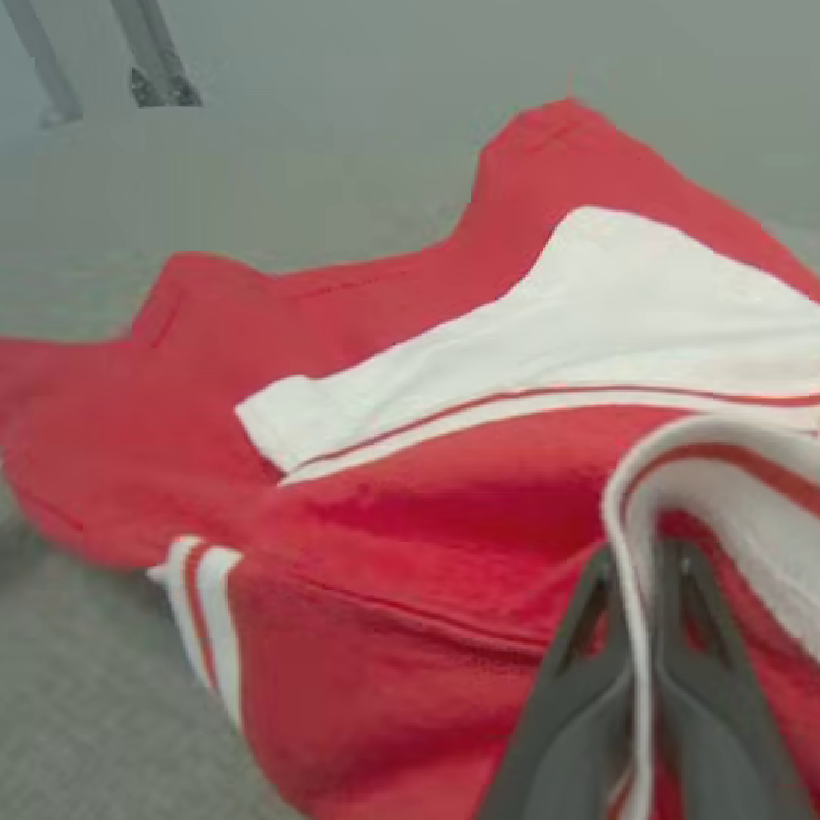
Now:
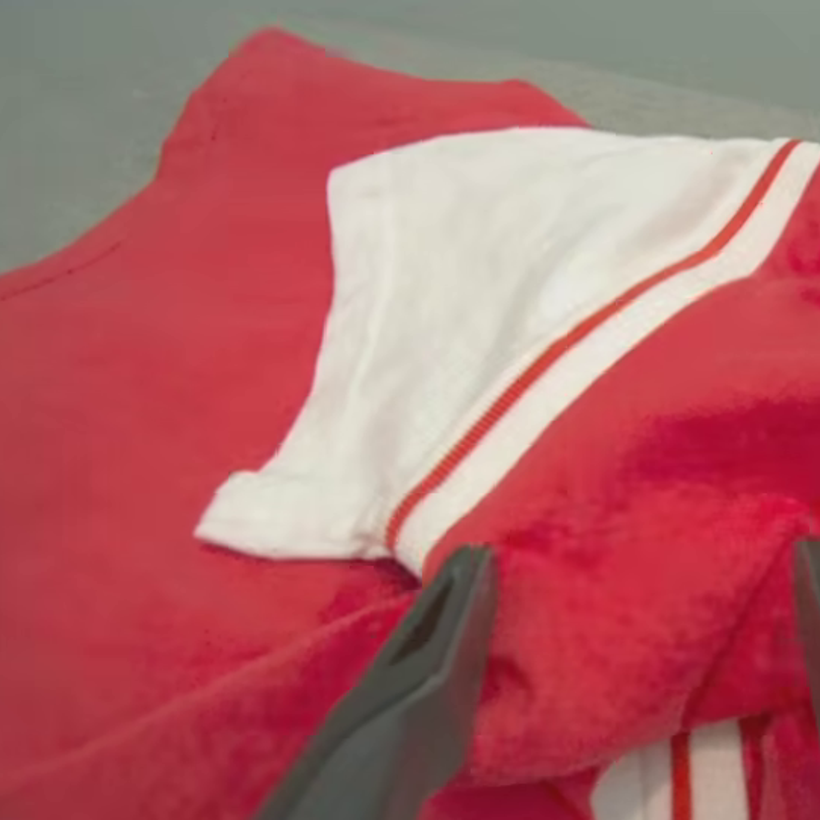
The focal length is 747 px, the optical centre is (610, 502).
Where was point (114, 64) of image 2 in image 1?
[355, 193]
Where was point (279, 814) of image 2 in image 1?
on the gripper
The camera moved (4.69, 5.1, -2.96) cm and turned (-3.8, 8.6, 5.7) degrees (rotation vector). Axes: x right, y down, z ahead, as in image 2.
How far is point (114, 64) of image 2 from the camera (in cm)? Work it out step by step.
Match in image 1: (355, 193)
Lens distortion: too large to triangulate
Depth: about 29.6 cm
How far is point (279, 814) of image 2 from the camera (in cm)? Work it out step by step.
Match in image 1: it moves with the camera, so can't triangulate
Depth: about 6.5 cm
